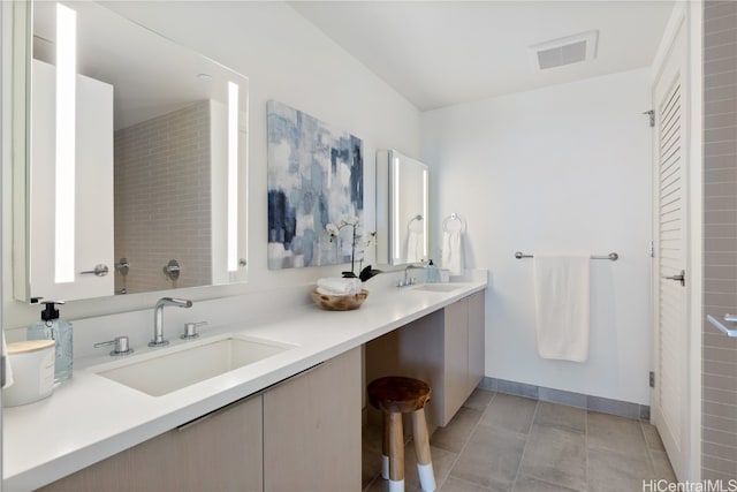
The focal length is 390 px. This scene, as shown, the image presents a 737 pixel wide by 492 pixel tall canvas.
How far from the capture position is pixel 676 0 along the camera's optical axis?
5.90 feet

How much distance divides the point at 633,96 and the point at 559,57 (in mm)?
620

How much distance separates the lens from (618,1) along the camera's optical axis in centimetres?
184

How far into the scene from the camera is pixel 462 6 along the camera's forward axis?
1871 millimetres

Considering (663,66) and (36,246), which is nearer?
(36,246)

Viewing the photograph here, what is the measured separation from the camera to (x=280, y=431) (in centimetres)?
105

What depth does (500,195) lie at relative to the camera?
9.70 ft

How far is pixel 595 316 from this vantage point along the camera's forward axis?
263cm

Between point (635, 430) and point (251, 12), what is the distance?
308 centimetres

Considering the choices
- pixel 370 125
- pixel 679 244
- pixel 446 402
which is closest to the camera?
pixel 679 244

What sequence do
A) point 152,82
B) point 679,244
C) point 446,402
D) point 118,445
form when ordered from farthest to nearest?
point 446,402 > point 679,244 > point 152,82 > point 118,445

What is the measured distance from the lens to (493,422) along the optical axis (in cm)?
245

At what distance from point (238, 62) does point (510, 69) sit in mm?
1776

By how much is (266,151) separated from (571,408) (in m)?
2.59

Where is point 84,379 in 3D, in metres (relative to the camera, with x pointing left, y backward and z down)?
(0.71, -0.96, 0.33)

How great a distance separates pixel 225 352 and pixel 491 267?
85.9 inches

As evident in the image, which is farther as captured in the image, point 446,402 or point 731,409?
point 446,402

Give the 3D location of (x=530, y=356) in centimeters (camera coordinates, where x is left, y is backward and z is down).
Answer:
(-119, -284, 81)

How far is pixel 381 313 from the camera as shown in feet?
5.90

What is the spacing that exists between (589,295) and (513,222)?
2.34 ft

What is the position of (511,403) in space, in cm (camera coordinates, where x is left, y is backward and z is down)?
(-101, -273, 112)

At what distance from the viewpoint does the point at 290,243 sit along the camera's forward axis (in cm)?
184
